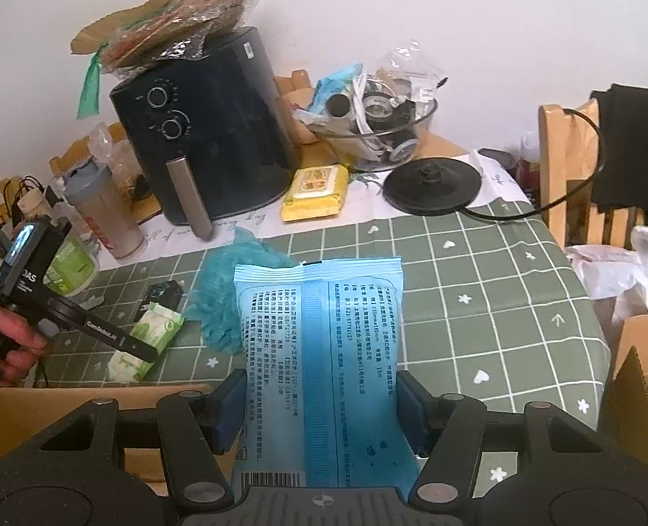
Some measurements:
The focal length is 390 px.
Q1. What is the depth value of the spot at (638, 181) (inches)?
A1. 17.1

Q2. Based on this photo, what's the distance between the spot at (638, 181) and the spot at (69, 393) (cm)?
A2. 70.1

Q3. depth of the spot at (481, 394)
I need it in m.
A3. 0.340

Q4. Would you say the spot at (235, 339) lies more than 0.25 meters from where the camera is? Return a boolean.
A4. True

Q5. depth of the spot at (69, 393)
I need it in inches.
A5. 9.2

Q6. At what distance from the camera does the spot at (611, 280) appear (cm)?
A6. 41.4

